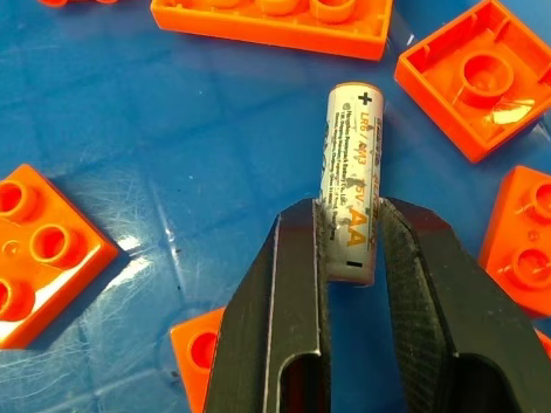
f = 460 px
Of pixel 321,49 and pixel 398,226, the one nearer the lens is pixel 398,226.
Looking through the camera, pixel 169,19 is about 12.5 centimeters away.
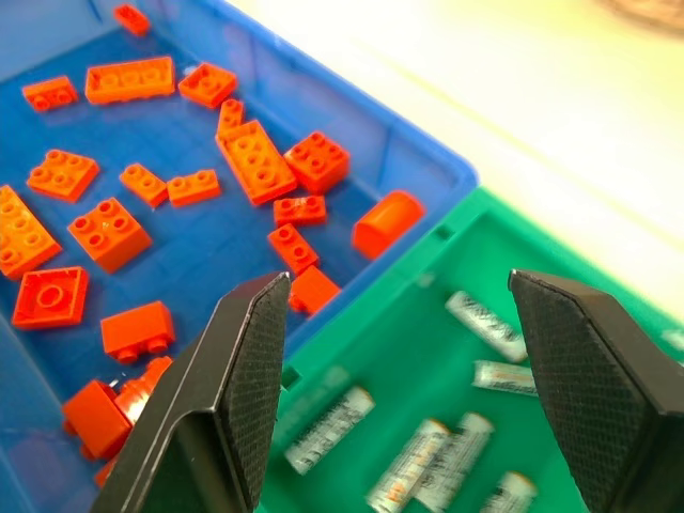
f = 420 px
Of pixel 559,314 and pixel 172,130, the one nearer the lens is pixel 559,314.
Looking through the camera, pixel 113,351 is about 20.5 centimeters away.
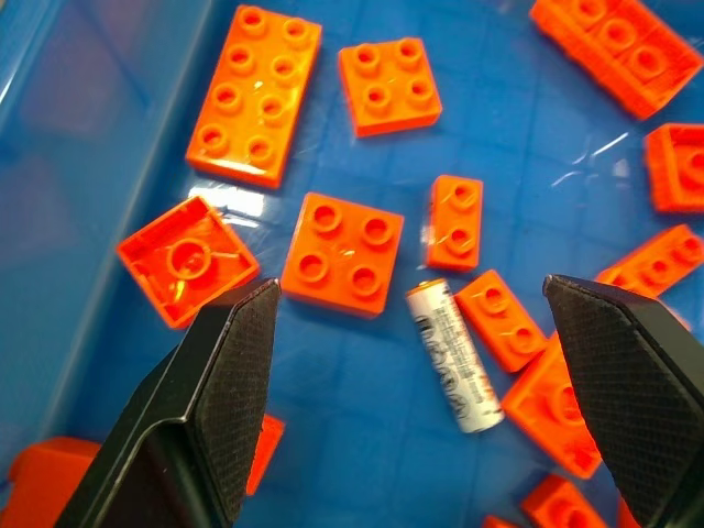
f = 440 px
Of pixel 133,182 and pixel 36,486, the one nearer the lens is pixel 36,486.
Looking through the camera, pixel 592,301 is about 8.3 centimeters away.
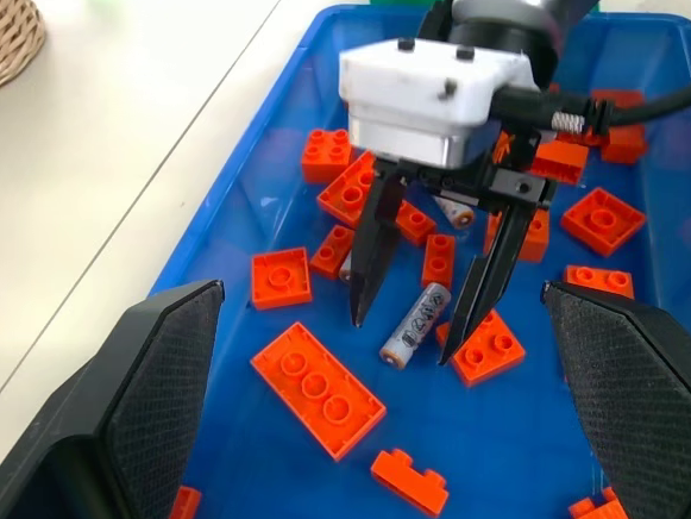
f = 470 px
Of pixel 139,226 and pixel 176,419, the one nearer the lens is pixel 176,419.
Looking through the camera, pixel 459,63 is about 12.4 centimeters away.
